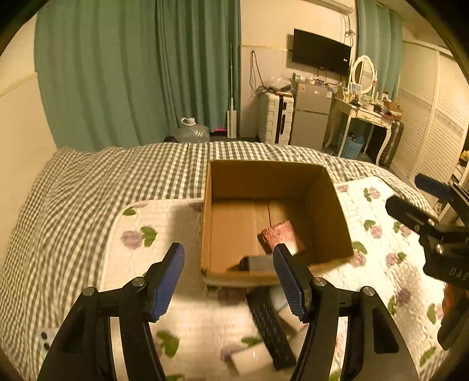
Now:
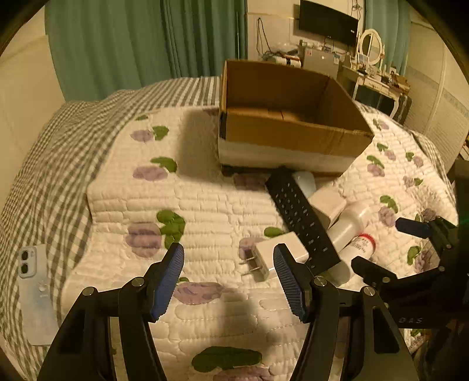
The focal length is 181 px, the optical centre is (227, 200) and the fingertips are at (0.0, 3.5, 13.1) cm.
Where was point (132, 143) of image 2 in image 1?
[123, 250]
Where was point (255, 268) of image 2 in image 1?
[232, 368]
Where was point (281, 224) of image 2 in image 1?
[256, 333]
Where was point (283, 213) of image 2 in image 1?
[258, 325]
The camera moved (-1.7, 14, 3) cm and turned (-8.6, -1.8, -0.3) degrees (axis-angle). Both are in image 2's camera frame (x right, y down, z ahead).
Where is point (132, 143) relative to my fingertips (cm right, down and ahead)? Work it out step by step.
In image 1: (123, 250)
Lens distortion: too large to triangulate
Depth ≈ 26.2 cm
Right of the camera ≈ -15.9 cm
Down from the camera ≈ -9.6 cm
From the fingertips = (right, down, depth) − fingertips = (-15.9, -9.6, 26.2) − (0.0, 3.5, 13.1) = (-15.9, -13.1, 13.1) cm
Would closing now pinch that exact spot? no
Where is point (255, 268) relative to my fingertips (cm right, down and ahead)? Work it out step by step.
In image 1: (232, 368)
Lens distortion: too large to triangulate
Depth ≈ 17.9 cm
Right of the camera ≈ 2.9 cm
Down from the camera ≈ 7.1 cm
From the fingertips = (right, down, depth) − fingertips = (2.9, 7.1, 17.9) − (0.0, 3.5, 13.1) = (2.9, 3.6, 4.8) cm
Would closing now pinch that exact spot? no
